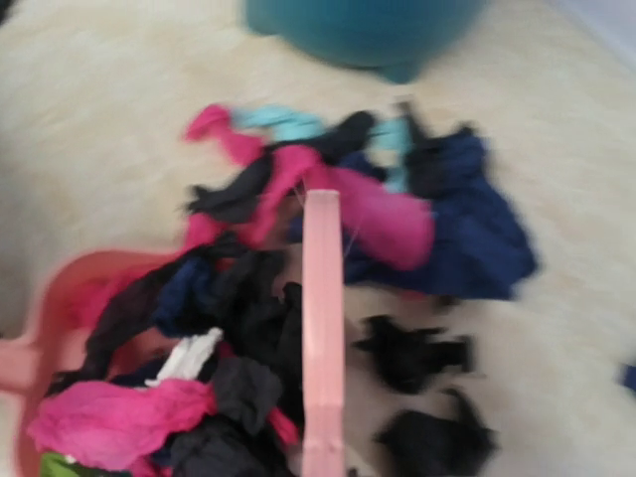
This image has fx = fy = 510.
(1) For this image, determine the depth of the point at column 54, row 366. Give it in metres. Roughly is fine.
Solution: About 0.24 m.
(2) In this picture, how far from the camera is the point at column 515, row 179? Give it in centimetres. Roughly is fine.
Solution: Depth: 33 cm.
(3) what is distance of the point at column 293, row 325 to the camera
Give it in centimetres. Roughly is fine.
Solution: Around 22 cm.
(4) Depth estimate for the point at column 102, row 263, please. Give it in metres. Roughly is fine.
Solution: It's 0.26 m away.
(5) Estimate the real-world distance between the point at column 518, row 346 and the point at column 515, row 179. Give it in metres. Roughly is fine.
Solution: Straight line: 0.12 m.
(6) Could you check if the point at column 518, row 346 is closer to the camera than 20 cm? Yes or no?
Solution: No.
